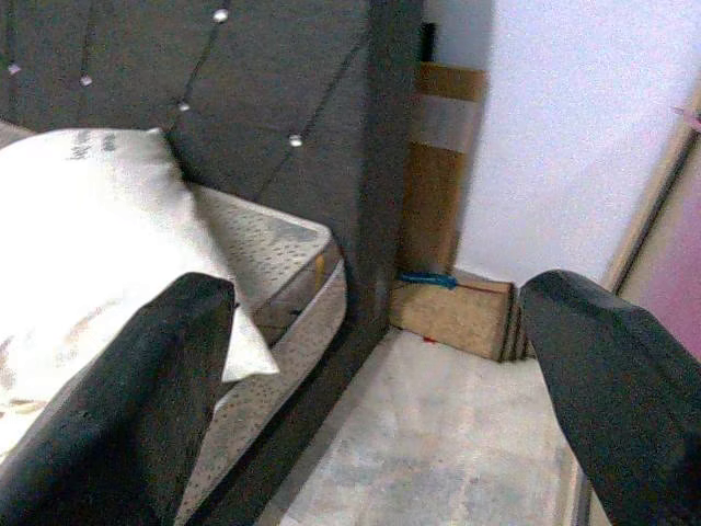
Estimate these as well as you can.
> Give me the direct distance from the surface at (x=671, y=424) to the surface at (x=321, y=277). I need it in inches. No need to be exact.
27 in
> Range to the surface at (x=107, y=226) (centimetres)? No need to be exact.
55 cm
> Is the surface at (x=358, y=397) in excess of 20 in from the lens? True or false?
true
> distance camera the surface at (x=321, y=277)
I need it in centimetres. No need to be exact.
75 cm
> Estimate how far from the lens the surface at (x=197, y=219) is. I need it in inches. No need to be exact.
24 in
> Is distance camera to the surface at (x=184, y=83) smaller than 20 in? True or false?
false
